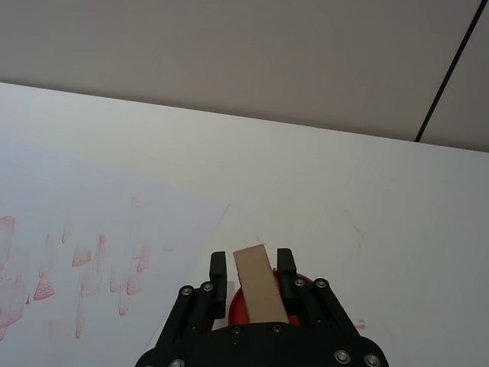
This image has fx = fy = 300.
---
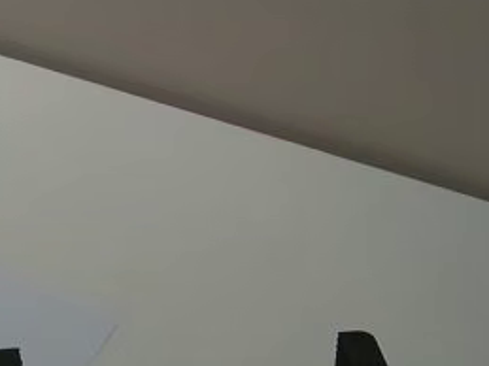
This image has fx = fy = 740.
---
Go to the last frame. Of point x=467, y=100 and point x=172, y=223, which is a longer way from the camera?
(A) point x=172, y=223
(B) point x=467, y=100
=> B
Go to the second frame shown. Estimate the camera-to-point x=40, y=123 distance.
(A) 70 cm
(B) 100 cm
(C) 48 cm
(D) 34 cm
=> D
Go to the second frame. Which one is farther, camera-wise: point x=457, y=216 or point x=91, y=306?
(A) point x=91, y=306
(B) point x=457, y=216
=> B
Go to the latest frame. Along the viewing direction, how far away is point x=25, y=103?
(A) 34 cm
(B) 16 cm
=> A
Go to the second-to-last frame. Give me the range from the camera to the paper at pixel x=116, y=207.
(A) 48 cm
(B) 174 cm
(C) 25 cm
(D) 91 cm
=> C
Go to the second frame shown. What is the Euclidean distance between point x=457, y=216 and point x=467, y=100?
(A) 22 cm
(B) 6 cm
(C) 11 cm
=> B
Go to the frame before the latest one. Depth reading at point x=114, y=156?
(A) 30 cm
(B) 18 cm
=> A
